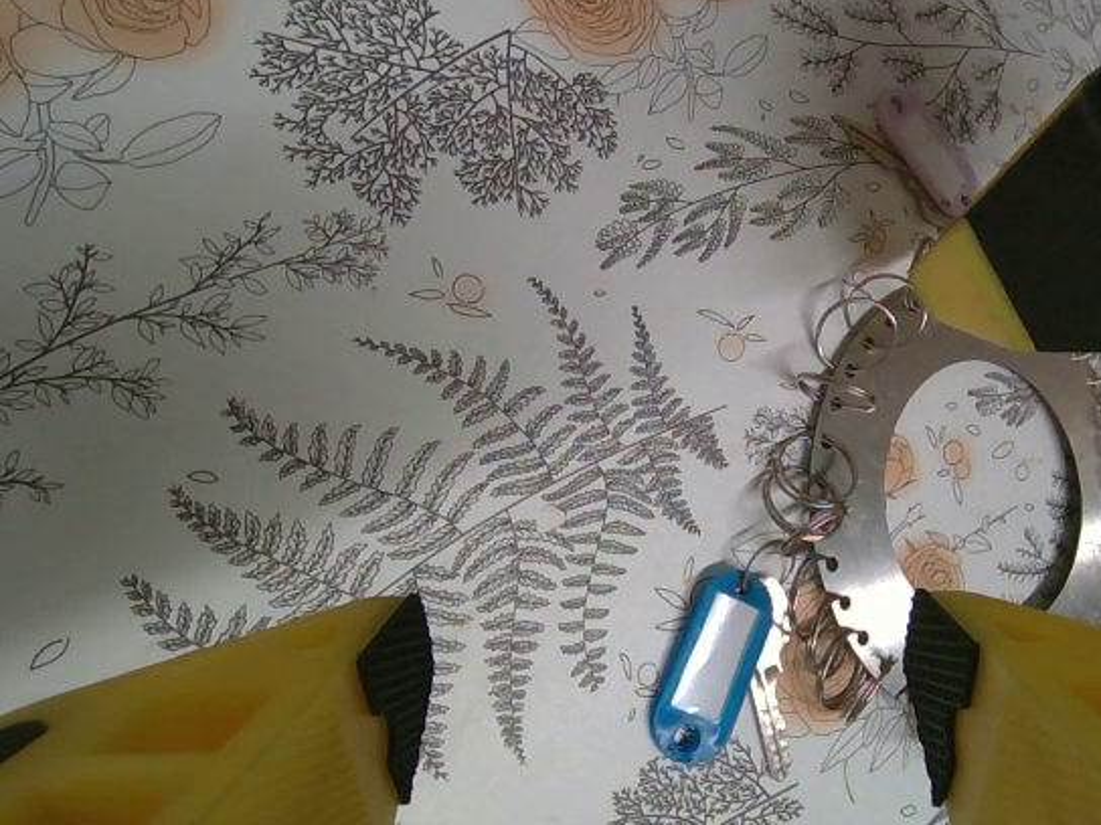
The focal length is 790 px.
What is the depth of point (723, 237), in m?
0.221
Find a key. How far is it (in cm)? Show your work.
Position in the image: (772, 722)
Edges: (769, 577), (771, 777)
Span in the image = sqrt((771 - 769)**2 + (777 - 577)**2) = 200 px
Physical span ~ 5.2 cm
Distance = focal length * physical span / span in the image = 790 * 5.2 / 200 = 20.5 cm
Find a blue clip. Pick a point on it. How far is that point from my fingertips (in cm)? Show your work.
Where the fingertips would meet: pixel (669, 629), depth ~ 9.4 cm
Blue clip: pixel (717, 654), depth ~ 20.2 cm
Ahead = object depth - fingertip depth = 20.2 - 9.4 = 10.8 cm
Right of the fingertips ~ 1.4 cm
Down from the fingertips ~ 4.6 cm
Straight-line distance = sqrt(ahead**2 + right**2 + down**2) = sqrt(10.8**2 + 1.4**2 + 4.6**2) = 11.8 cm
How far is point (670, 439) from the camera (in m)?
0.206
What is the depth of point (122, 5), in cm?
16.2
